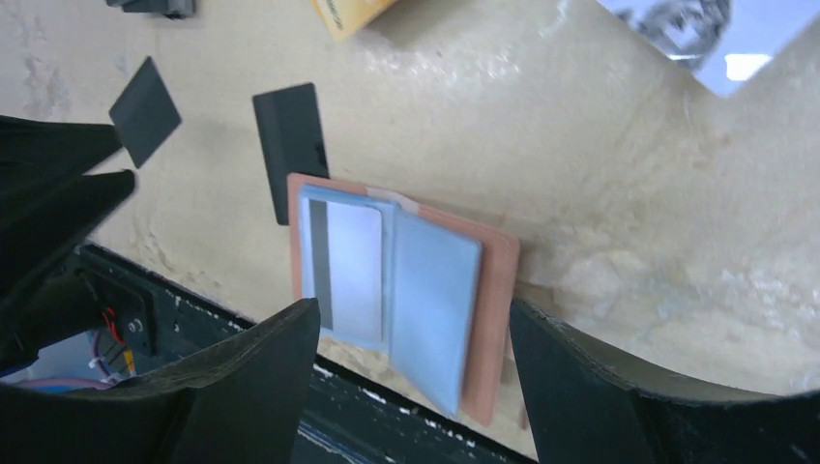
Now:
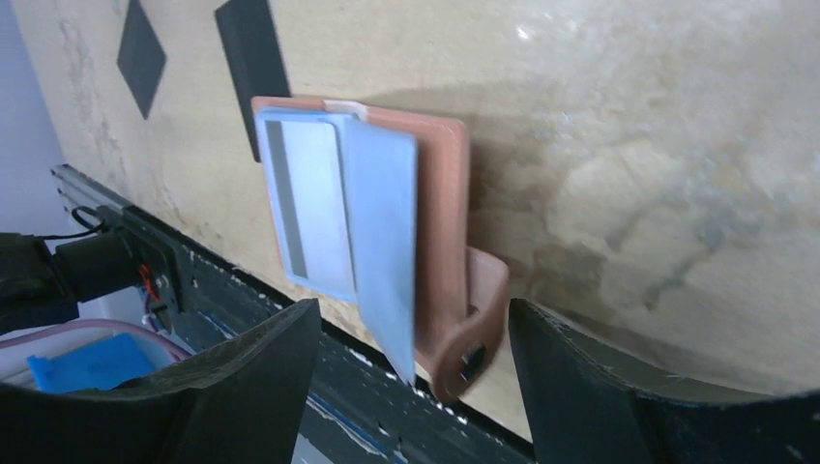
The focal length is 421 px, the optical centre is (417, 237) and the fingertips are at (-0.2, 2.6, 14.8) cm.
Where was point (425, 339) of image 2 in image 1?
[470, 393]
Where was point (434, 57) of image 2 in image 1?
[472, 173]
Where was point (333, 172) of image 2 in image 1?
[375, 249]
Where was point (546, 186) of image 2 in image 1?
[554, 271]
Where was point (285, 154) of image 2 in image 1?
[327, 229]
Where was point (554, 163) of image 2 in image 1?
[561, 257]
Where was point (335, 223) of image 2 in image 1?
[370, 288]
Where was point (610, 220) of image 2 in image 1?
[600, 298]
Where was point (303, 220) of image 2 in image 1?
[335, 285]
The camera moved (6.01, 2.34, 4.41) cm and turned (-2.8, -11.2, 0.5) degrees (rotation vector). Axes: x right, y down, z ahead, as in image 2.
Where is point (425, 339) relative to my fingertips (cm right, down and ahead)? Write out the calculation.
In image 1: (470, 393)
Lens distortion: small
With the camera's turn undone = (470, 393) rotated by (2.8, 11.2, -0.5) degrees = (557, 376)
Disparity in x = 557 − 425 = 132 px
Pixels from centre = 557 − 417 = 140 px
Depth = (focal length × move right − pixels from centre × move ahead) ÷ disparity = (421 × 6.01 − 140 × 4.41) ÷ 132 = (2530.21 − 617.4) ÷ 132 = 1912.81 ÷ 132 = 14.5 cm
Right of the camera = (x − centre x) × depth ÷ focal length = (425 − 417) × 14.5 ÷ 421 = 0.3 cm
Down from the camera = (y − centre y) × depth ÷ focal length = (339 − 237) × 14.5 ÷ 421 = 3.5 cm
From the fingertips = (right, down, depth) − fingertips = (0.3, 3.5, 14.5) − (-0.2, 2.6, 14.8) = (0.5, 0.9, -0.3) cm
If I closed now, would that point be between the fingertips? yes
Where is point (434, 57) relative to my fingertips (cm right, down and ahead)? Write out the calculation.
In image 1: (472, 173)
Lens distortion: small
With the camera's turn undone = (472, 173) rotated by (2.8, 11.2, -0.5) degrees = (559, 147)
Disparity in x = 559 − 434 = 125 px
Pixels from centre = 559 − 417 = 142 px
Depth = (focal length × move right − pixels from centre × move ahead) ÷ disparity = (421 × 6.01 − 142 × 4.41) ÷ 125 = (2530.21 − 626.22) ÷ 125 = 1903.99 ÷ 125 = 15.2 cm
Right of the camera = (x − centre x) × depth ÷ focal length = (434 − 417) × 15.2 ÷ 421 = 0.6 cm
Down from the camera = (y − centre y) × depth ÷ focal length = (57 − 237) × 15.2 ÷ 421 = -6.5 cm
From the fingertips = (right, down, depth) − fingertips = (0.6, -6.5, 15.2) − (-0.2, 2.6, 14.8) = (0.8, -9.1, 0.4) cm
If I closed now, would that point be between the fingertips? no
